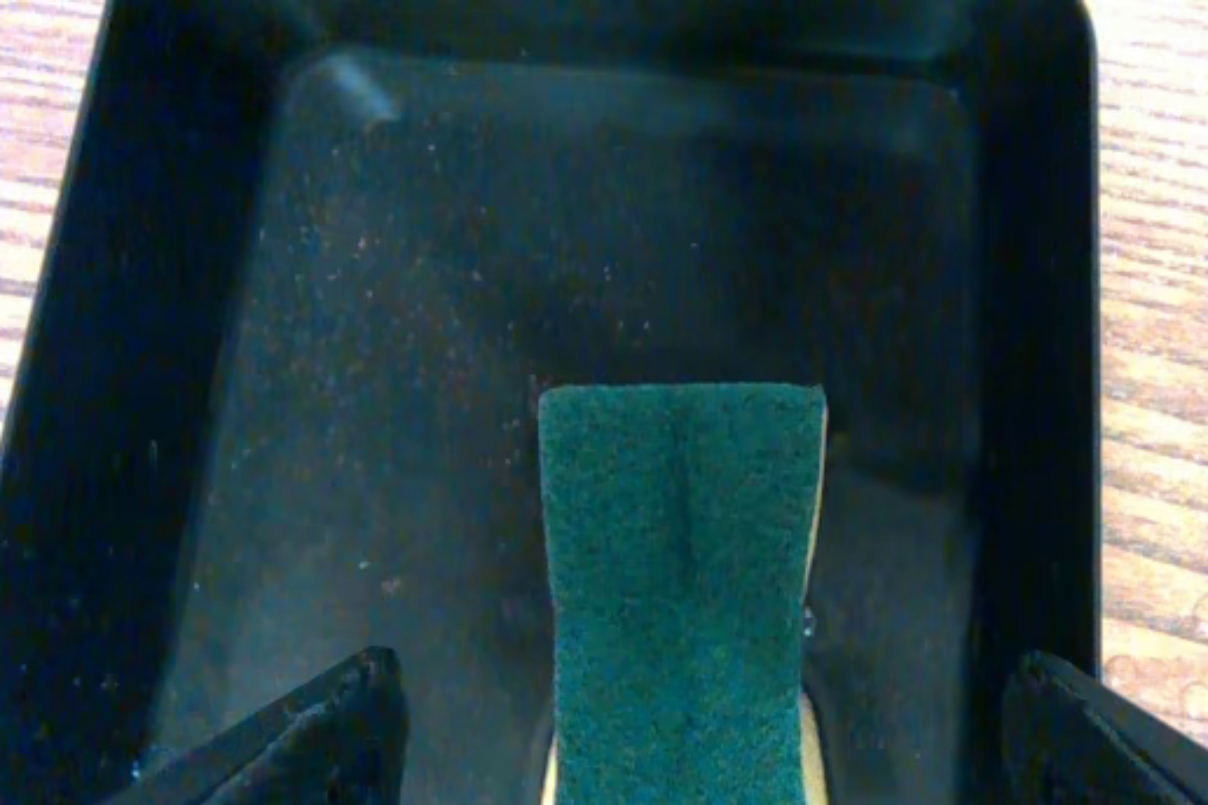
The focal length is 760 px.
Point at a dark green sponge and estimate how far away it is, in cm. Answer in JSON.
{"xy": [682, 464], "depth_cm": 14.3}
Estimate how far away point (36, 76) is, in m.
0.19
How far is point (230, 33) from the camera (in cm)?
16.8
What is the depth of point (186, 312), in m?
0.16
